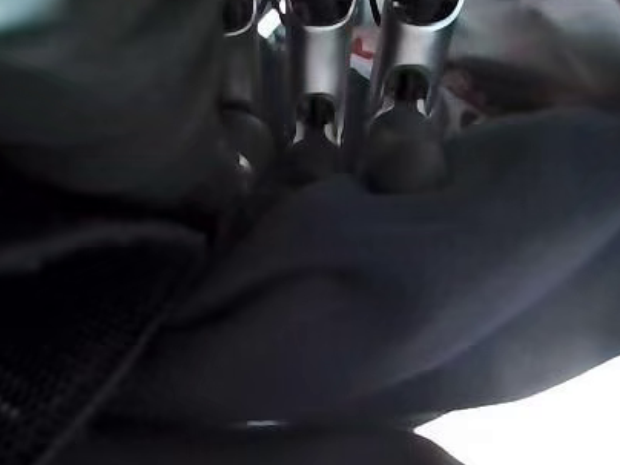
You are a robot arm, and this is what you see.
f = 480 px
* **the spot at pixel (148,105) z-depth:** 62 millimeters.
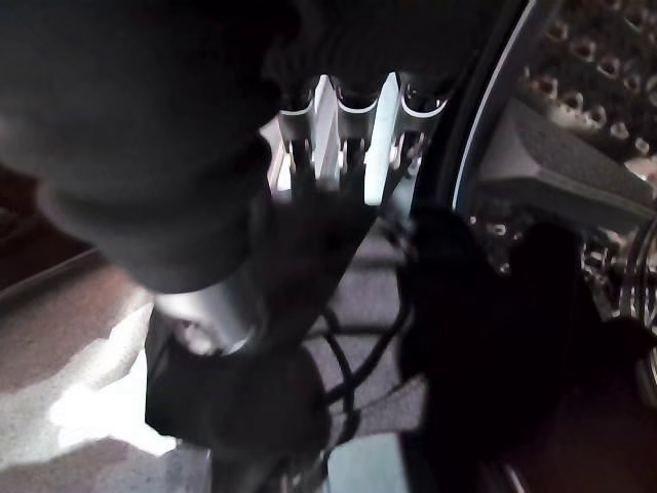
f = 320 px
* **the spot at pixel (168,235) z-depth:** 63 millimeters.
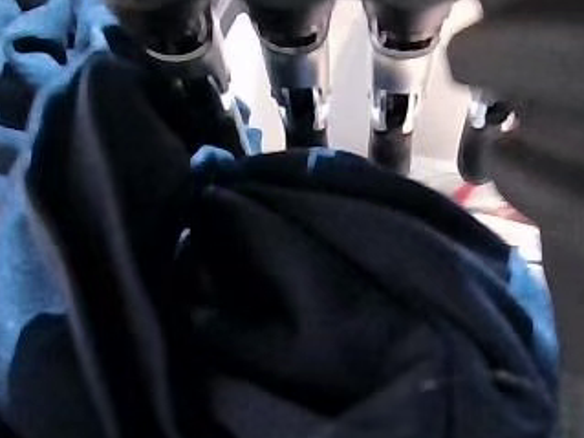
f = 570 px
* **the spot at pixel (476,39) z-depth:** 64 millimeters.
